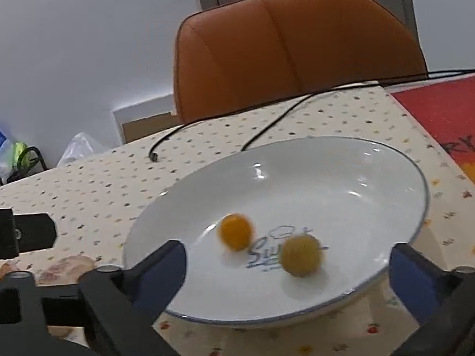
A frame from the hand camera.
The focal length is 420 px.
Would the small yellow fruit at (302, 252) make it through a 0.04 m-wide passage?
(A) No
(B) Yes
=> B
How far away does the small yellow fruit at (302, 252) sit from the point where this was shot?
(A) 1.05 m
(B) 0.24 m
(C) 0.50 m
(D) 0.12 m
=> B
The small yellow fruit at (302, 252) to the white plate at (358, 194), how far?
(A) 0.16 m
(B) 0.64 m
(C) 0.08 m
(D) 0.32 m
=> C
